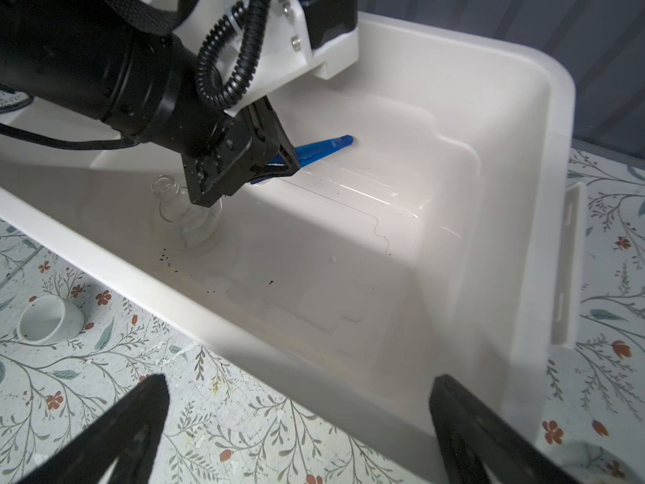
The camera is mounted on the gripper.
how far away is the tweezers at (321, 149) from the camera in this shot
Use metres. From the viewpoint of this photo, the tweezers at (321, 149) is 0.261 metres away.
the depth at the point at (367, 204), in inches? In this image, the depth of the point at (367, 204) is roughly 13.1 inches.
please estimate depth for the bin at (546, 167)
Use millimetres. The bin at (546, 167) lies at roughly 148 millimetres from the camera.
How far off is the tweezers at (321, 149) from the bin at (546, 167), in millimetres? The estimated distance from the tweezers at (321, 149) to the bin at (546, 167) is 169 millimetres.
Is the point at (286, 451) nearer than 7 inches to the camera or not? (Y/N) N
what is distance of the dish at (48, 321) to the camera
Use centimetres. The camera is separated from the dish at (48, 321) by 25.8 centimetres.
